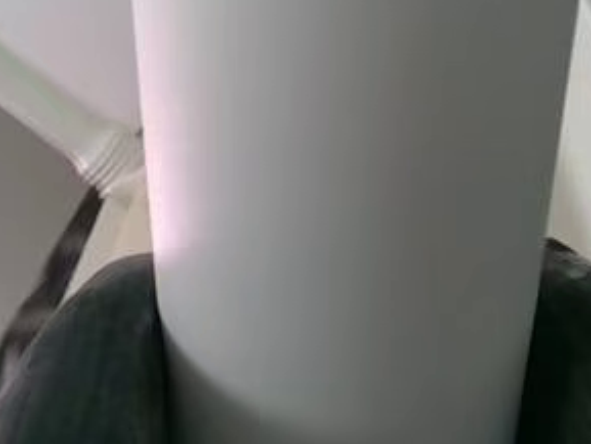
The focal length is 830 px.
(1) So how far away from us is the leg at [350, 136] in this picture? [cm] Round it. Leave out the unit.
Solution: 6
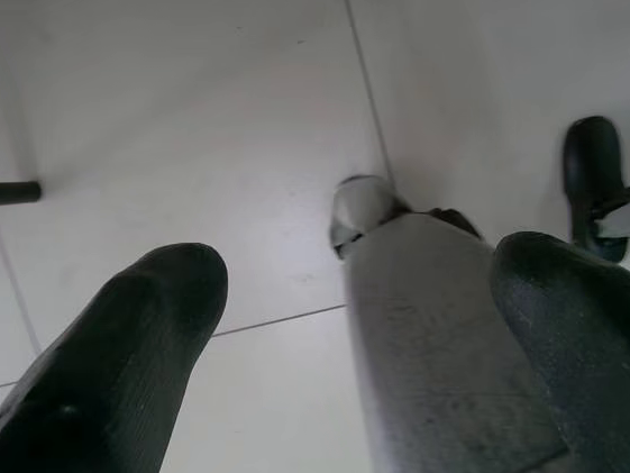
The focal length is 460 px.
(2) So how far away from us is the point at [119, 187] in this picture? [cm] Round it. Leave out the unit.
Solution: 61
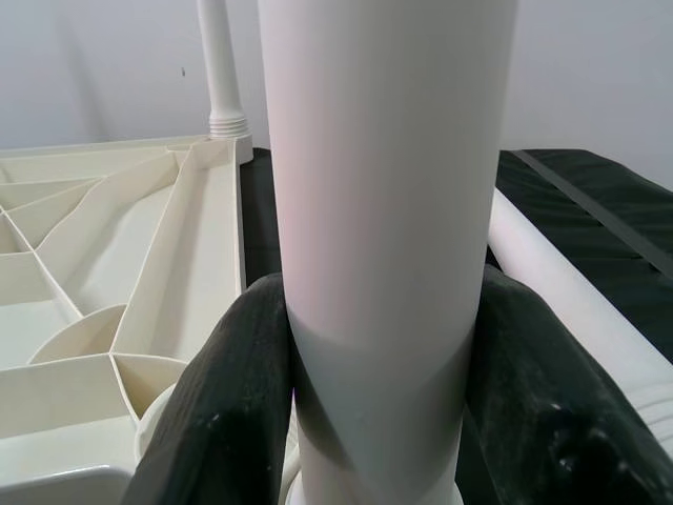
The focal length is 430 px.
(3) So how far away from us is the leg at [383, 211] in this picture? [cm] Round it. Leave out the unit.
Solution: 6
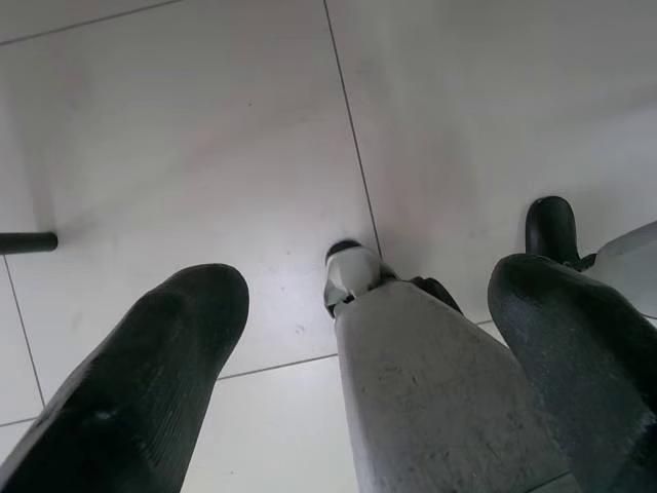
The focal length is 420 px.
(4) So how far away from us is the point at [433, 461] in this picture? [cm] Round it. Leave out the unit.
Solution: 11
